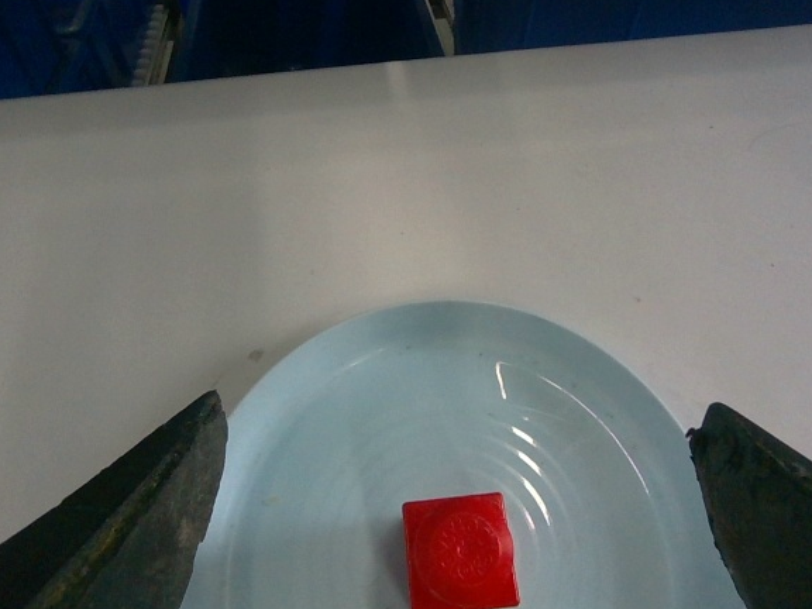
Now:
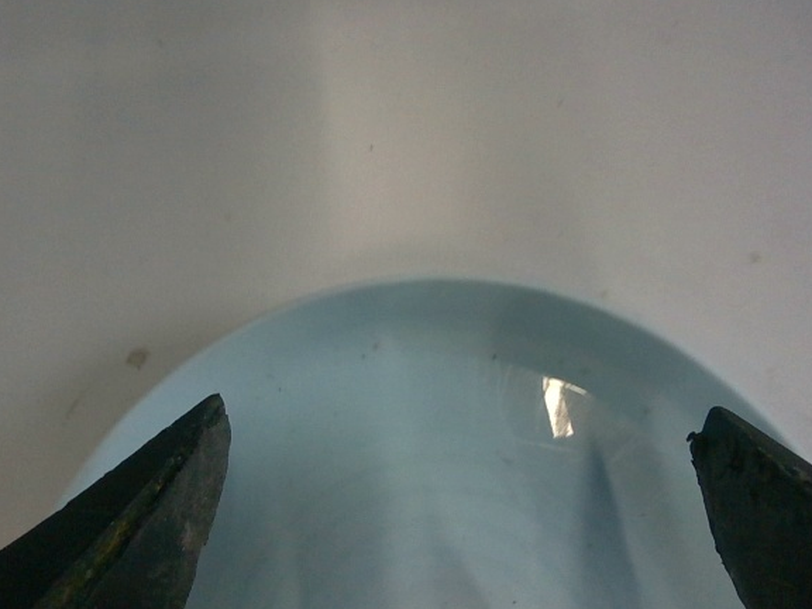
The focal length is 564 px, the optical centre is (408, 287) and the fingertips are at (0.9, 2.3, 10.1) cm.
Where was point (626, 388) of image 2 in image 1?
[562, 371]
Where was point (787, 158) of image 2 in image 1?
[655, 244]
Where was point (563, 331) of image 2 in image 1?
[522, 337]
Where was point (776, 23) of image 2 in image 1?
[647, 167]
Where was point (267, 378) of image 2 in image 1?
[338, 365]
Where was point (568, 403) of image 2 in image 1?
[526, 381]
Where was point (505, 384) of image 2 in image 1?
[488, 370]
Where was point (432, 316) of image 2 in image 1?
[443, 328]
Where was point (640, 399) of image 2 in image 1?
[571, 378]
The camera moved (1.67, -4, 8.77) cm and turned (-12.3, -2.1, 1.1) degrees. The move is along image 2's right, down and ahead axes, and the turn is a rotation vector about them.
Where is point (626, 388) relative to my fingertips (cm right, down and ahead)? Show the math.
Match in image 1: (562, 371)
Lens distortion: small
Without the rotation = (562, 371) rotated by (12.3, 2.1, -1.1) degrees = (584, 246)
Disparity in y = 246 - 388 = -142 px
Pixels from centre = 246 - 287 = -41 px
Depth = (focal length * move down - pixels from centre * move ahead) / disparity = (564 * (-4) - (-41) * 8.77) / (-142) = (-2256 - (-359.57)) / (-142) = -1896.43 / (-142) = 13.4 cm
Right of the camera = (x - centre x) * depth / focal length = (626 - 408) * 13.4 / 564 = 5.2 cm
Down from the camera = (y - centre y) * depth / focal length = (388 - 287) * 13.4 / 564 = 2.4 cm
From the fingertips = (right, down, depth) - fingertips = (5.2, 2.4, 13.4) - (0.9, 2.3, 10.1) = (4.3, 0.1, 3.3) cm
Is that point where the fingertips would close? no
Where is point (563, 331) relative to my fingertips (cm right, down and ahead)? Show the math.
Match in image 1: (522, 337)
Lens distortion: small
Without the rotation = (522, 337) rotated by (12.3, 2.1, -1.1) degrees = (544, 213)
Disparity in y = 213 - 331 = -118 px
Pixels from centre = 213 - 287 = -74 px
Depth = (focal length * move down - pixels from centre * move ahead) / disparity = (564 * (-4) - (-74) * 8.77) / (-118) = (-2256 - (-648.98)) / (-118) = -1607.02 / (-118) = 13.6 cm
Right of the camera = (x - centre x) * depth / focal length = (563 - 408) * 13.6 / 564 = 3.7 cm
Down from the camera = (y - centre y) * depth / focal length = (331 - 287) * 13.6 / 564 = 1.1 cm
From the fingertips = (right, down, depth) - fingertips = (3.7, 1.1, 13.6) - (0.9, 2.3, 10.1) = (2.8, -1.2, 3.5) cm
Is that point where the fingertips would close? no
